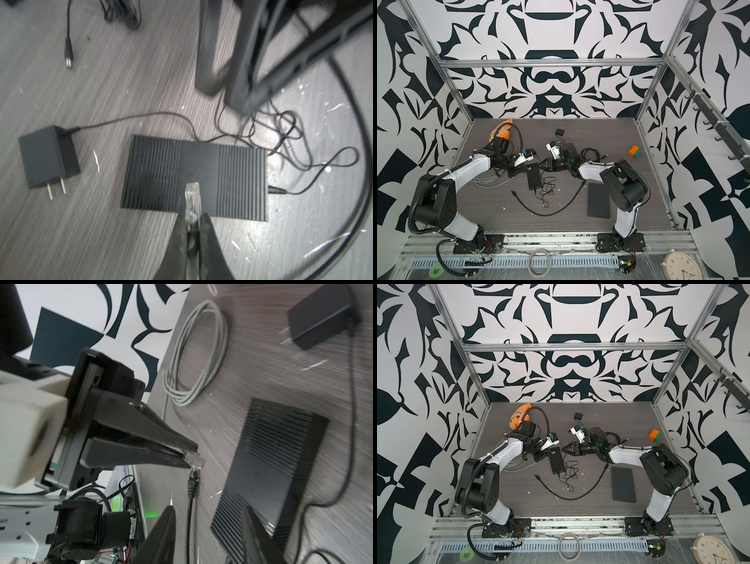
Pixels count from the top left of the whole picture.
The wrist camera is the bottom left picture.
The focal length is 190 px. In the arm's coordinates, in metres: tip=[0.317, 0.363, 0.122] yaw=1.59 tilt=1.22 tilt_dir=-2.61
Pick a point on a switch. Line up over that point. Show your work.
Switch: pixel (271, 465)
Spot straight below the gripper: (311, 514)
Gap right in the picture ≈ -0.011 m
Gap up in the picture ≈ 0.034 m
Picture right, in the arm's axes = (cos(yaw), sin(yaw)) = (cos(1.59), sin(1.59)) = (-0.019, 1.000)
Picture up, in the arm's axes = (-sin(yaw), cos(yaw)) = (-1.000, -0.019)
Move = gap right × picture right + gap up × picture up = -0.011 × (-0.019, 1.000) + 0.034 × (-1.000, -0.019) = (-0.034, -0.012) m
Target = tip + move = (0.317, 0.363) + (-0.034, -0.012) = (0.283, 0.351) m
Distance to move = √((-0.034)² + (-0.012)²) = 0.036 m
Lined up already (within 0.02 m)? 0.036 ≥ 0.02, so no
